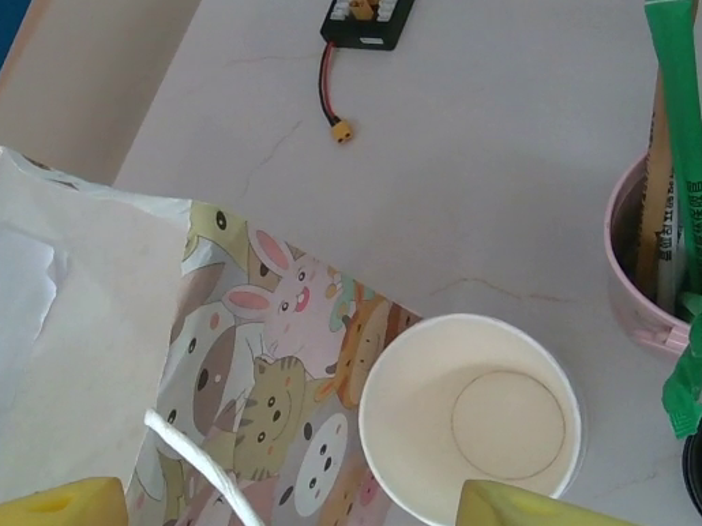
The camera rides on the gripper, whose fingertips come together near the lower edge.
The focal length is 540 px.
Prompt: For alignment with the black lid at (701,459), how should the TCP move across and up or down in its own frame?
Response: right: 19.3 cm; down: 10.1 cm

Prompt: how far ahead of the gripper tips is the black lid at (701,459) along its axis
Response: 12.5 cm

